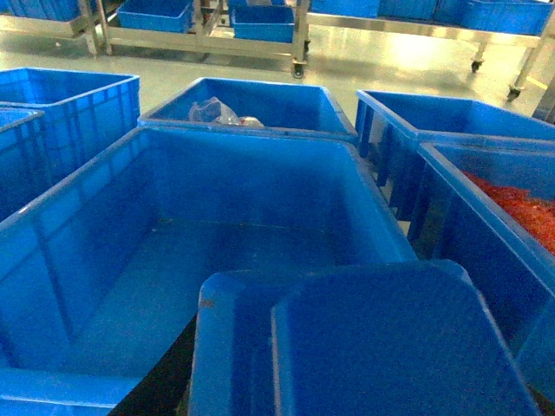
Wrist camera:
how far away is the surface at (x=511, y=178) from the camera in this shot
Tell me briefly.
About 22.1 inches.
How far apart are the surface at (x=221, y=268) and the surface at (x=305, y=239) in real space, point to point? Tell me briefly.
Close to 5.7 inches.
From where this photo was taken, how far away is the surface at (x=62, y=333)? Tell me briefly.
Around 13.0 inches.
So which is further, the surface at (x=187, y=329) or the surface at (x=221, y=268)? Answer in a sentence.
The surface at (x=221, y=268), it's more distant.
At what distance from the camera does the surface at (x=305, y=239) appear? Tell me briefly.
Somewhere near 22.0 inches.
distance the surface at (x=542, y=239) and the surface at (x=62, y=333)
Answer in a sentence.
I get 21.8 inches.
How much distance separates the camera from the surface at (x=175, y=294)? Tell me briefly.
Roughly 17.3 inches from the viewpoint.
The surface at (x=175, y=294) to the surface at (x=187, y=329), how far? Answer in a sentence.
It comes to 14.7 inches.
